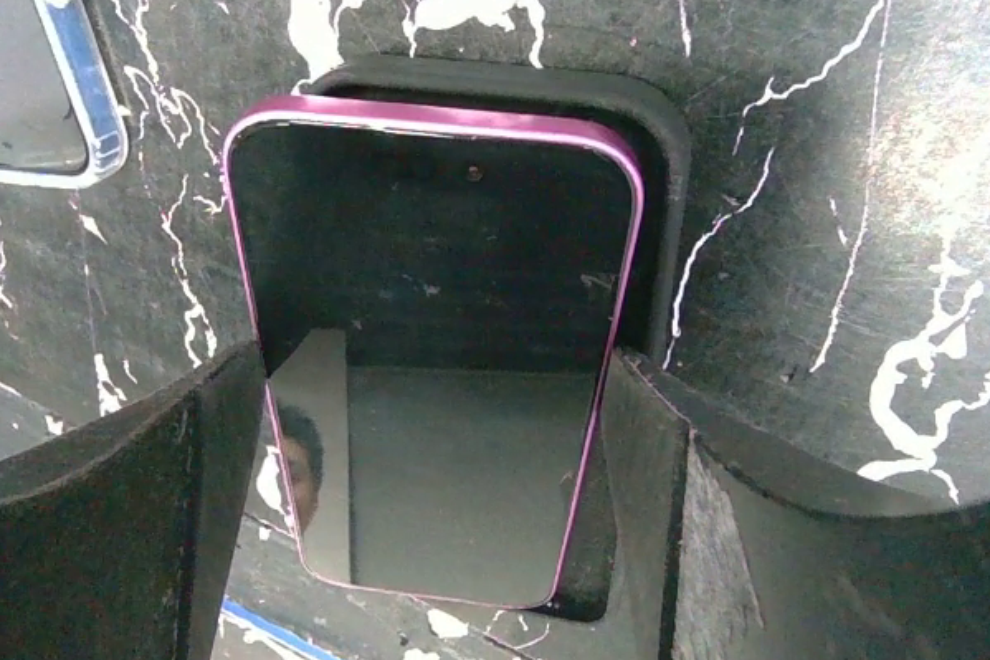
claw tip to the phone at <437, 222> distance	3.5 centimeters
